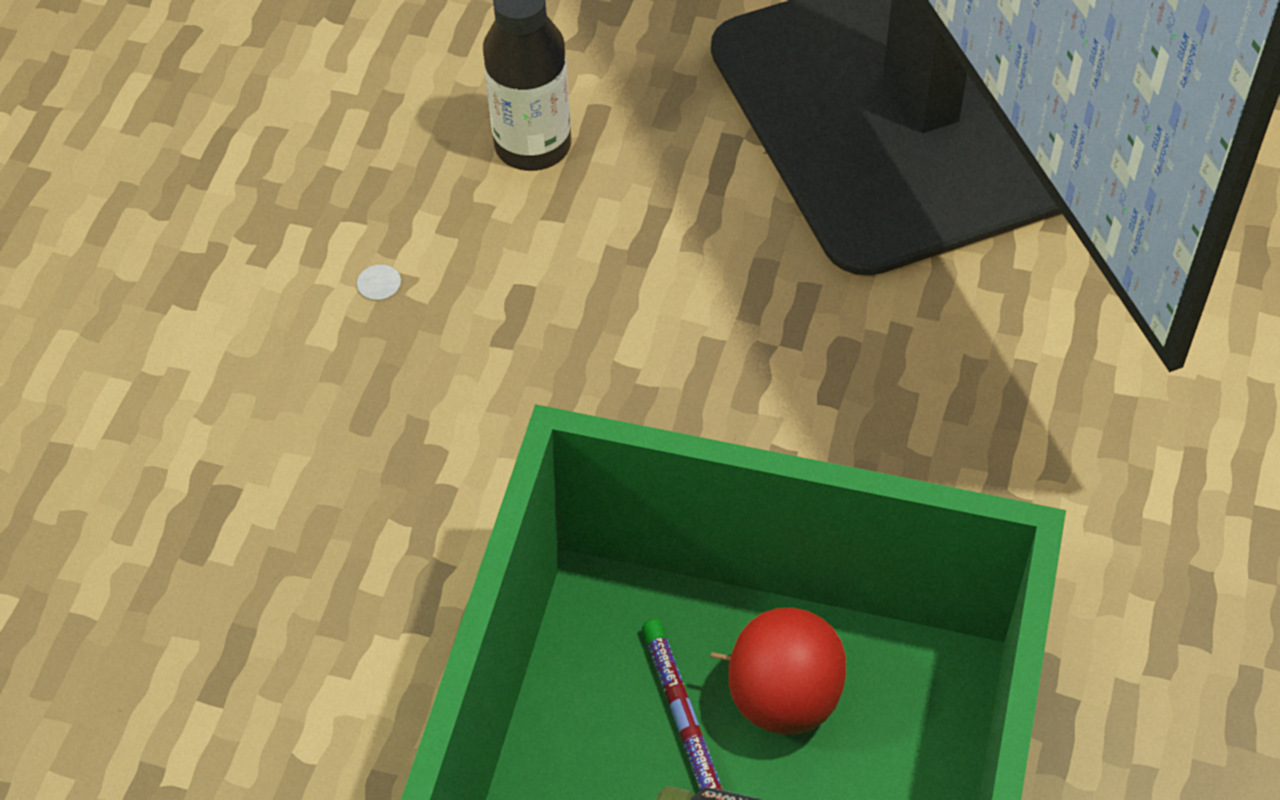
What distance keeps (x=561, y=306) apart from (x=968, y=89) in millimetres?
294

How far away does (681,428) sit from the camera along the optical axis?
112.1 centimetres

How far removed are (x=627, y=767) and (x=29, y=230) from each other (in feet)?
1.65

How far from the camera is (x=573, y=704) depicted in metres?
1.02

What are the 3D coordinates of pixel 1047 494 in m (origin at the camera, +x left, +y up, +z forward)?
(-0.221, -0.051, 1.092)

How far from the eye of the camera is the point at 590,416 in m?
0.98

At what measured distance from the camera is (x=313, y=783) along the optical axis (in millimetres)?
1006

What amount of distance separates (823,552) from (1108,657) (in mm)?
161

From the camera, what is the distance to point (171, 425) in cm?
112.9

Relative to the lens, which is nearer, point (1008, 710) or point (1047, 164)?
point (1008, 710)

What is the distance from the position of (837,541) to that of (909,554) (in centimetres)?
3.6

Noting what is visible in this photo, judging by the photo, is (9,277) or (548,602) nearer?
(548,602)

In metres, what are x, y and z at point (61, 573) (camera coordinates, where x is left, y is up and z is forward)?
(0.309, -0.093, 1.076)

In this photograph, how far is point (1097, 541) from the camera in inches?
42.31

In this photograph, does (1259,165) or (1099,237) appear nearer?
(1099,237)

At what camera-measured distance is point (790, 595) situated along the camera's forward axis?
3.460 feet

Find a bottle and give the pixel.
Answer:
(527, 86)

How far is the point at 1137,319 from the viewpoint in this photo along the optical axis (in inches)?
39.66
